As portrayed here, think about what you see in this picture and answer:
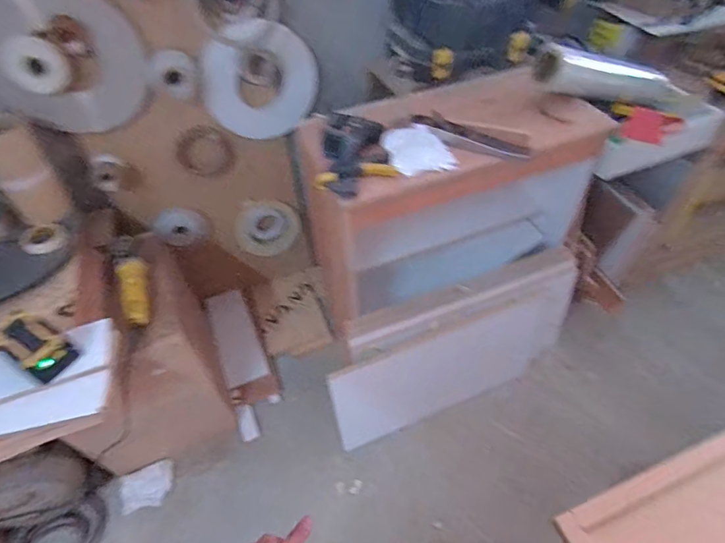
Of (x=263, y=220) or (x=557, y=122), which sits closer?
(x=557, y=122)

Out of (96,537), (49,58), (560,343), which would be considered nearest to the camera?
(49,58)

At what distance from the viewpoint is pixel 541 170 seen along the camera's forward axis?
1.24 m

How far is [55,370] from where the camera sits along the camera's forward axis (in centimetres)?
98.9

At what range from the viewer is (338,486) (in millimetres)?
1446

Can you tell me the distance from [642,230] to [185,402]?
1.80 m

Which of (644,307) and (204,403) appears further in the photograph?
(644,307)

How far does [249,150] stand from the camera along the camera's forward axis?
5.246 feet

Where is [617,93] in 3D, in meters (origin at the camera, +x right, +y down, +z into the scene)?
(0.695, -0.484, 1.204)

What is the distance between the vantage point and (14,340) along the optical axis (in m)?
0.92

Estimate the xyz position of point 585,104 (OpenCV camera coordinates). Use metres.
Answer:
(0.602, -0.452, 1.195)

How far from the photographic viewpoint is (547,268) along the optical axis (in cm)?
150.7

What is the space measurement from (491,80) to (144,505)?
172.7 centimetres

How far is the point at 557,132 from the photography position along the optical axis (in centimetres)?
118.4

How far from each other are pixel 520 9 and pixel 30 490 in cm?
193.7

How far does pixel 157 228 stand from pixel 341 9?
0.93 meters

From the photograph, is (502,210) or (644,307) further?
(644,307)

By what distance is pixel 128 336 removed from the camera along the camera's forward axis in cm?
114.3

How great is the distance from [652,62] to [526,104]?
562mm

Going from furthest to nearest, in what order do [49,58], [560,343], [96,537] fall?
1. [560,343]
2. [96,537]
3. [49,58]

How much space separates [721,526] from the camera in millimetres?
903

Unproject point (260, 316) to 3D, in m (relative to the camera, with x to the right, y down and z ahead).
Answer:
(-0.442, 0.196, 1.909)

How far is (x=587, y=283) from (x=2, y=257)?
1898 mm
